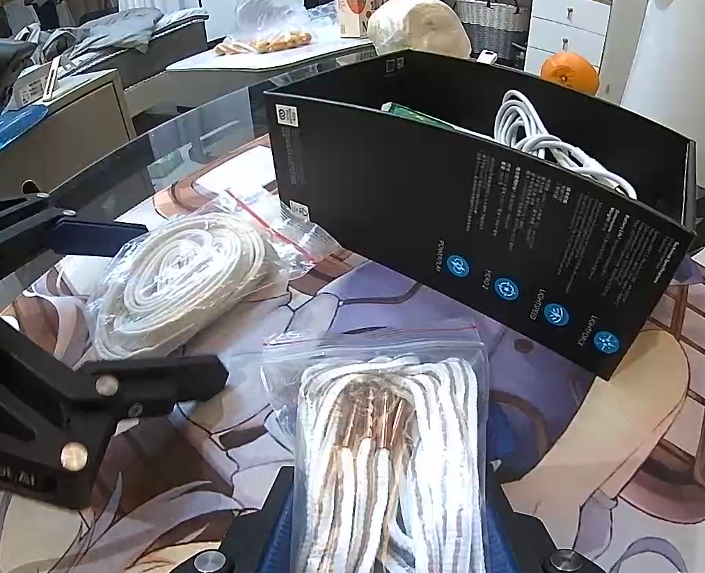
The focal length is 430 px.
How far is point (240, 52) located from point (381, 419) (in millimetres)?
1276

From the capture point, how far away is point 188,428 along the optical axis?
0.14 meters

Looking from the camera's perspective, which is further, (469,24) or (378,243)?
(469,24)

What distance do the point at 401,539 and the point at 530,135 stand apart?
0.575 ft

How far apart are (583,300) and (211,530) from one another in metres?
0.14

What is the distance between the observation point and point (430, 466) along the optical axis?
10.2cm

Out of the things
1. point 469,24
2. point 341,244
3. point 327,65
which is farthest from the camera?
point 469,24

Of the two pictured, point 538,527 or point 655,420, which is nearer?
point 538,527

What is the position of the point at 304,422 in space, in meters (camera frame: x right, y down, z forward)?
(-0.014, 0.039, 0.119)

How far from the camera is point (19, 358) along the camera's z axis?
0.310ft

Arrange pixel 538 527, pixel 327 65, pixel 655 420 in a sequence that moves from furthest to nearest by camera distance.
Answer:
pixel 327 65 > pixel 655 420 > pixel 538 527

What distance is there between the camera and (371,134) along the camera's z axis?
0.507 ft

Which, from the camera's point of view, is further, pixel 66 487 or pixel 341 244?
pixel 341 244

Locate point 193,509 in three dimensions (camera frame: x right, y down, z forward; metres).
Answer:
(-0.053, 0.069, 0.117)

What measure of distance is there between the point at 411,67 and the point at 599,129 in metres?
0.12

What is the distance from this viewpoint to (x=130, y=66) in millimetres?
1445

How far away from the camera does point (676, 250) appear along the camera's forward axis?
0.326 ft

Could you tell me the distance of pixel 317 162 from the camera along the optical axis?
183 millimetres

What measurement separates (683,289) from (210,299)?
23.6 centimetres

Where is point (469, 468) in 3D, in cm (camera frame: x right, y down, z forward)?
(3.0, 4.7, 10.0)

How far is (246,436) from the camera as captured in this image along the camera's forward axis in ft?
0.45

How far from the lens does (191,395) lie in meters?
0.14
